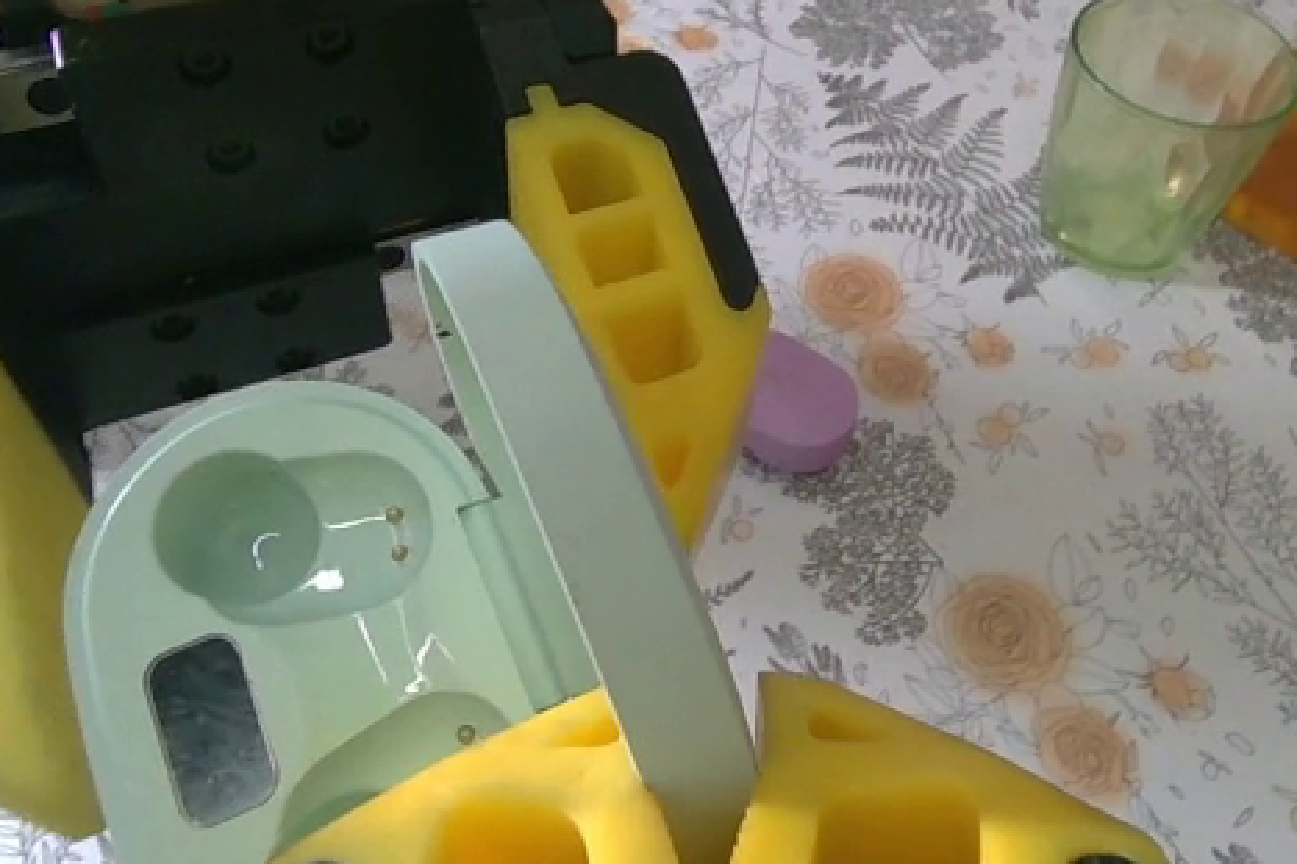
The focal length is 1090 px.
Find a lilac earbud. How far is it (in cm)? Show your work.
Position in the image: (798, 404)
Edge pixels: (788, 474), (818, 353)
Size in pixels = sqrt((818 - 788)**2 + (474 - 353)**2) = 125 px
True size ~ 4.4 cm
Distance from the camera = focal length * true size / size in pixels = 1090 * 4.4 / 125 = 38.4 cm
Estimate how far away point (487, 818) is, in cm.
7.0
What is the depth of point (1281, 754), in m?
0.33
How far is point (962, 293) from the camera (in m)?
0.44
